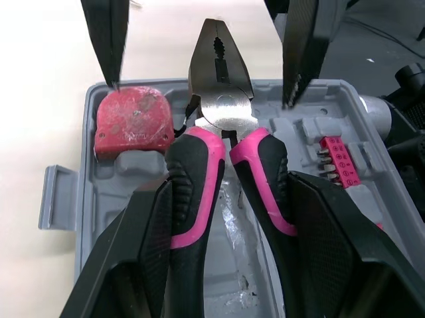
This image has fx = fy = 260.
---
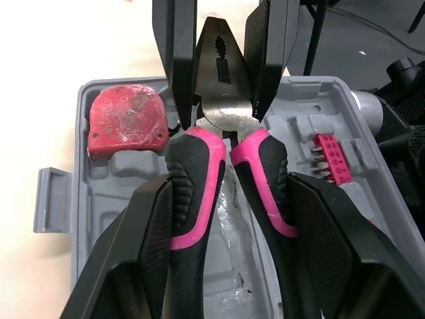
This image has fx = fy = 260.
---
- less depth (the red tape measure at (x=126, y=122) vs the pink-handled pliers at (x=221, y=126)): the pink-handled pliers
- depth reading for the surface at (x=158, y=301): 7.1cm
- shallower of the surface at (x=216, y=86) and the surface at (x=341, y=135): the surface at (x=216, y=86)
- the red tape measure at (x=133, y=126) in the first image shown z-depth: 19.7cm
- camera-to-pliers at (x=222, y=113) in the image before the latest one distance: 10.4cm
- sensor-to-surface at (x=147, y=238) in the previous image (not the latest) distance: 6.4cm
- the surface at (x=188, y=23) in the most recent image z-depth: 9.0cm
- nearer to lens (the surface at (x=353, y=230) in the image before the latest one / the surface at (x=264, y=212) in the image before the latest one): the surface at (x=353, y=230) in the image before the latest one
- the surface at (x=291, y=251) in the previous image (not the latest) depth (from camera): 8.7cm
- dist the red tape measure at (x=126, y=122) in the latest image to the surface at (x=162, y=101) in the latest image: 3.4cm
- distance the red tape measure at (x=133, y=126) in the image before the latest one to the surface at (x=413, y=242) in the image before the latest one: 22.7cm
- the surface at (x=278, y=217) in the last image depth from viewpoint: 8.6cm
